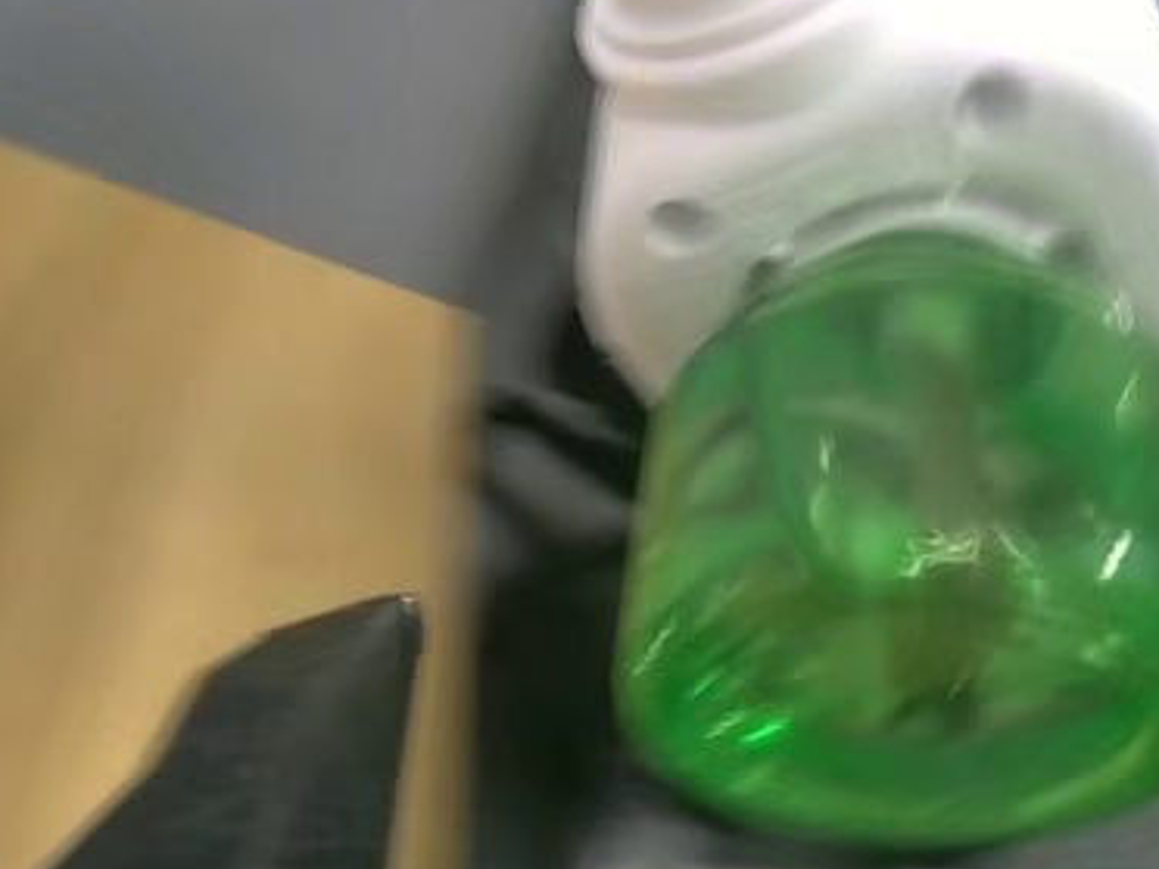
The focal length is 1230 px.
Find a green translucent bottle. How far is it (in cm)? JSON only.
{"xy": [933, 615], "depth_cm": 8.2}
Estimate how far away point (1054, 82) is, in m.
0.09
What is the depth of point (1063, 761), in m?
0.09
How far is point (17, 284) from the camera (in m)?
0.46
